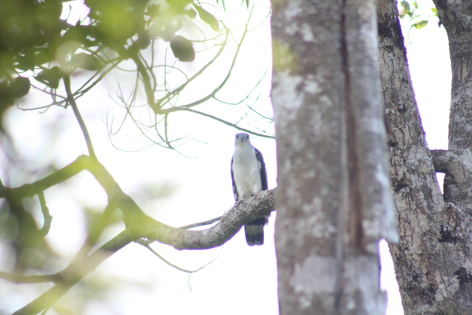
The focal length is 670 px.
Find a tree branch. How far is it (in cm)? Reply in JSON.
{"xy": [78, 116], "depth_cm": 265.7}
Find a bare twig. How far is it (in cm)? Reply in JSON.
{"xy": [227, 123], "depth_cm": 305.0}
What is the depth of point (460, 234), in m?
2.87
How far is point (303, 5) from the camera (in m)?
2.09
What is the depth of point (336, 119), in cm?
202.9
